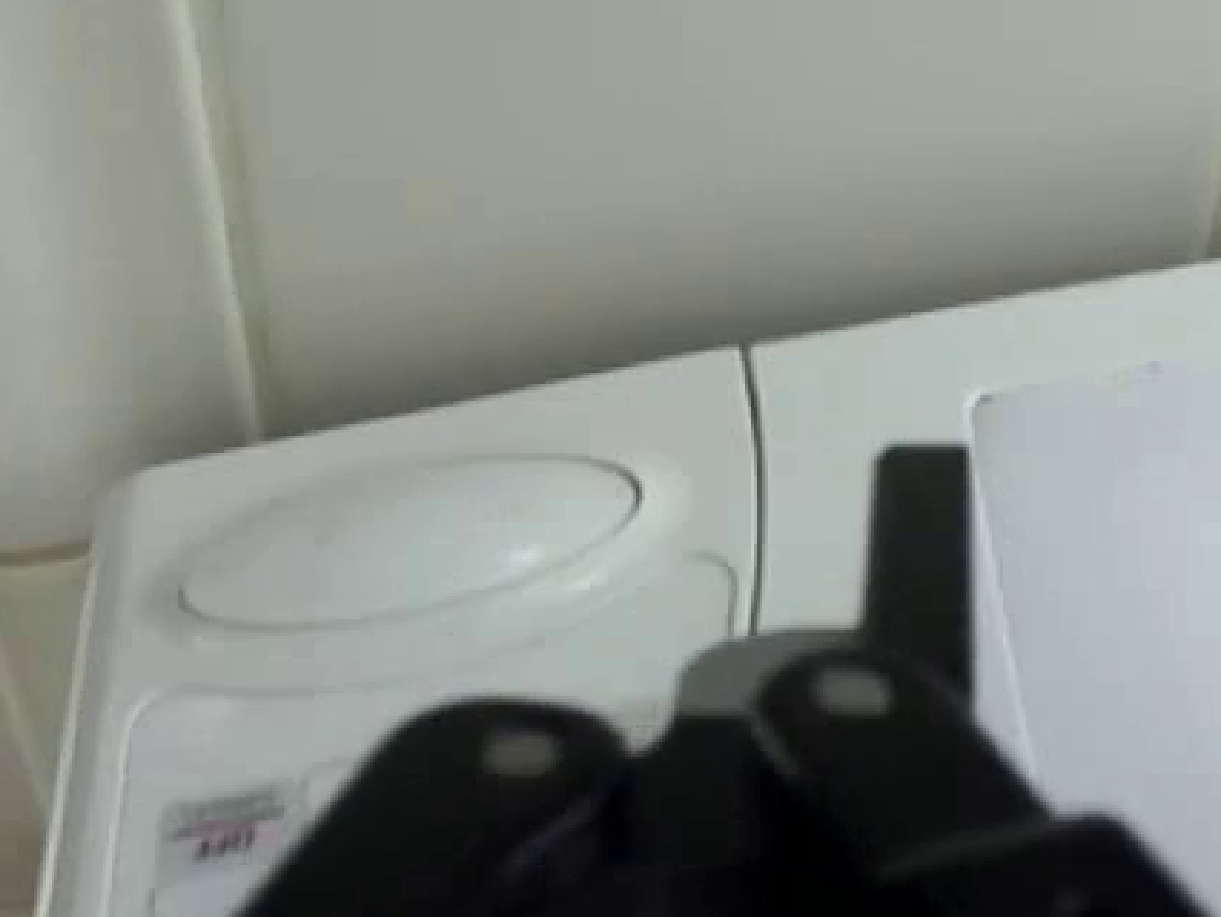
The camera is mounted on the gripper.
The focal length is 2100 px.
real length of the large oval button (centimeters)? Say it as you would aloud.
Six centimetres
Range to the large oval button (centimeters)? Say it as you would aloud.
Twenty-nine centimetres
